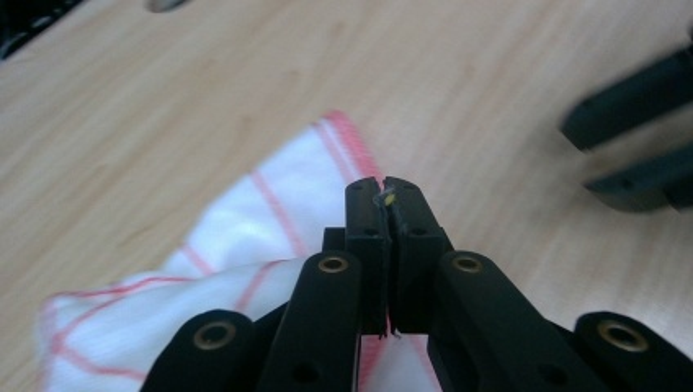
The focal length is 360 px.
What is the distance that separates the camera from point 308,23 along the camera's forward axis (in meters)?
0.24

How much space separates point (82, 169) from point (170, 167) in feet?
0.21

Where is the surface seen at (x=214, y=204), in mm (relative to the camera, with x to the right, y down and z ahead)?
(-62, 5, 168)

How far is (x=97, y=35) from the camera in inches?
11.42

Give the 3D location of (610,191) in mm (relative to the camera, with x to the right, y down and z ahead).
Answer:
(83, -1, 110)

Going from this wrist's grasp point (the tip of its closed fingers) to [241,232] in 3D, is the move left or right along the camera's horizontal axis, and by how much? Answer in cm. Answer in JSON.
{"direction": "left", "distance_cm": 5.7}

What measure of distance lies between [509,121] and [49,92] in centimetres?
31.9

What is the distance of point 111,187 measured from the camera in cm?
20.4

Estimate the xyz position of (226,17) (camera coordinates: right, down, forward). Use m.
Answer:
(-0.089, -0.134, 0.264)

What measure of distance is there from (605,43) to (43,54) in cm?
40.4

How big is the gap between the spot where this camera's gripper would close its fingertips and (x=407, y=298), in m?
0.04

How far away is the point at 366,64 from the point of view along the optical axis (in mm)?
210

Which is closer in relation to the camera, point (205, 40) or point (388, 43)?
point (388, 43)

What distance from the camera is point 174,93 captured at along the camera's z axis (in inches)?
9.18

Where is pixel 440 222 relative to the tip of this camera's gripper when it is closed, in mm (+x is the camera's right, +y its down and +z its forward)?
(31, 5, 42)

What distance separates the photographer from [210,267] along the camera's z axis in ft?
0.51

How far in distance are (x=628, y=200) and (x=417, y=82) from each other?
0.386 feet

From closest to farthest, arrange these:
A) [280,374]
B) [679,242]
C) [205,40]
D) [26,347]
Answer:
[280,374]
[679,242]
[26,347]
[205,40]

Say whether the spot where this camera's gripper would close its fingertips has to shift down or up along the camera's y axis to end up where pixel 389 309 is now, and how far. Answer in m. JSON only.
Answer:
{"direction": "down", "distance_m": 0.021}

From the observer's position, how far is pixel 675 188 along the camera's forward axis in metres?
0.10

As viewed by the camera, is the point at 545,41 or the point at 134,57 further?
the point at 134,57

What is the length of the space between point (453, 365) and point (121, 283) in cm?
16.4

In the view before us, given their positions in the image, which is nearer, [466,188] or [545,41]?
[466,188]

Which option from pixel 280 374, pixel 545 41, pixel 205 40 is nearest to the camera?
pixel 280 374

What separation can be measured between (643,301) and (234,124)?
0.677 ft

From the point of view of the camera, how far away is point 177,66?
24.7 centimetres

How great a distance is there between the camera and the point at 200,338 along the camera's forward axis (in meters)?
0.06
